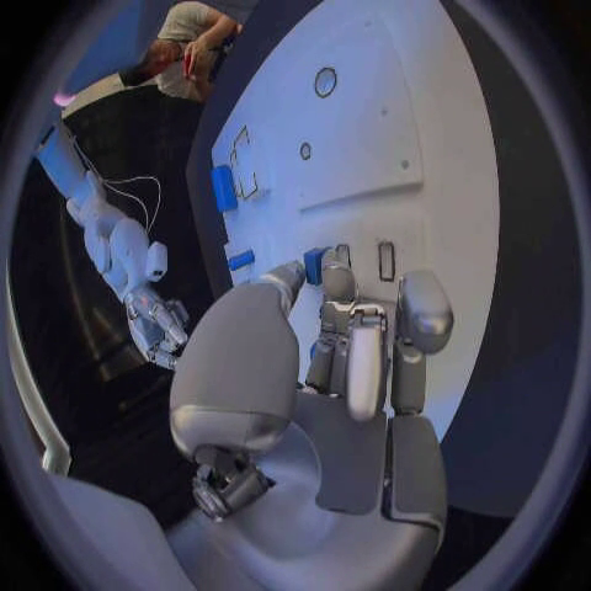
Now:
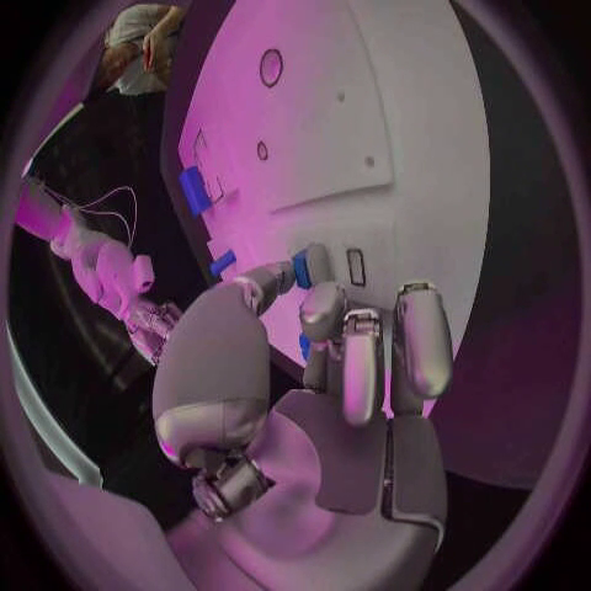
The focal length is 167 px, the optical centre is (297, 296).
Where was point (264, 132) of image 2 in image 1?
[310, 134]
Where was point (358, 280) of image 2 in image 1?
[387, 274]
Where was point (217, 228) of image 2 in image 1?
[239, 227]
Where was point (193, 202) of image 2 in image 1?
[220, 199]
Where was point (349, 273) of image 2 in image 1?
[378, 268]
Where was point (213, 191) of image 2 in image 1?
[246, 187]
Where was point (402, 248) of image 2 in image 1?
[428, 244]
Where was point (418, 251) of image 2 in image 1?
[443, 247]
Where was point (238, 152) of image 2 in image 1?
[279, 150]
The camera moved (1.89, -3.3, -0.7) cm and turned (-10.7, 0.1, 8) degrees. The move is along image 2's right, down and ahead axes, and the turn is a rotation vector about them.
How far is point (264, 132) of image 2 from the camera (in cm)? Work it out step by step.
In image 1: (310, 134)
Lens distortion: too large to triangulate
Depth by eye ≈ 10.2 cm
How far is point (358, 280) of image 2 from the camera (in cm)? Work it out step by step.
In image 1: (387, 274)
Lens distortion: too large to triangulate
Depth by eye ≈ 11.6 cm
